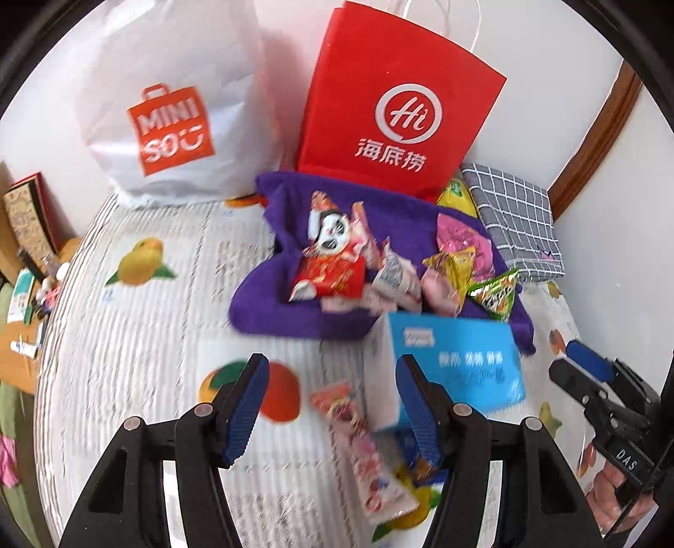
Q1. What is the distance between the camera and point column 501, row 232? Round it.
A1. Around 36 centimeters.

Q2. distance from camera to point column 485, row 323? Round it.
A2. Around 22 centimeters.

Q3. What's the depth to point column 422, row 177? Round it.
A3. Around 33 centimeters.

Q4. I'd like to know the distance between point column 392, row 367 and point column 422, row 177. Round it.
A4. Around 28 centimeters.

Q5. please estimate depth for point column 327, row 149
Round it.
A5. Around 29 centimeters.

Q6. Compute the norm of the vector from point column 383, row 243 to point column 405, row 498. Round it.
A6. Around 25 centimeters.

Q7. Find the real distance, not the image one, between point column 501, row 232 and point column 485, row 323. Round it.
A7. Around 24 centimeters.

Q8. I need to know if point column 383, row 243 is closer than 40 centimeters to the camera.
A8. Yep.

